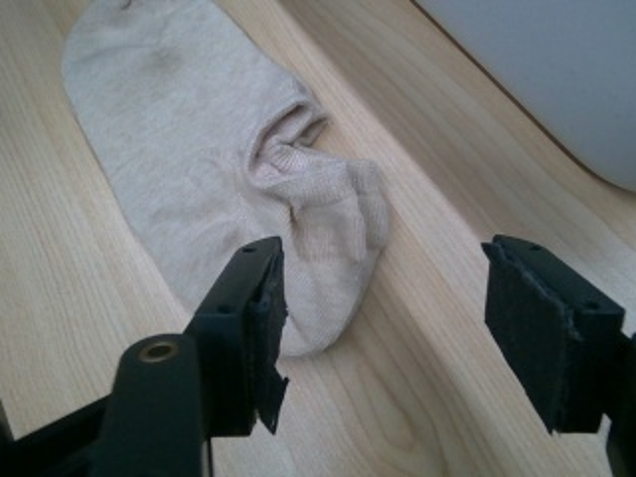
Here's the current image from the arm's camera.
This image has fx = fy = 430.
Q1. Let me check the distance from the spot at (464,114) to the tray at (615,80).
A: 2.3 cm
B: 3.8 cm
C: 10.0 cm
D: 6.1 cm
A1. D

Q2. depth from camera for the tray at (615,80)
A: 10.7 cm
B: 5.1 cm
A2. A

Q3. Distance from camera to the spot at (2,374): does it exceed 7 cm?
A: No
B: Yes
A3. B

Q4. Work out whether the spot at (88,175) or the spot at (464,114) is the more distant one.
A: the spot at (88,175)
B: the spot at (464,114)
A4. A

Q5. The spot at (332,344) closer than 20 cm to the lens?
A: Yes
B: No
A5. A

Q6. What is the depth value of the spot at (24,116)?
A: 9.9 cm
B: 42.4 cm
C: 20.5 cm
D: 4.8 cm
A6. C

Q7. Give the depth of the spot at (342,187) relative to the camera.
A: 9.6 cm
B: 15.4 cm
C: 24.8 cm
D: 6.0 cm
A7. B

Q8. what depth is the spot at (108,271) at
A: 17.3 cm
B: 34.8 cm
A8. A

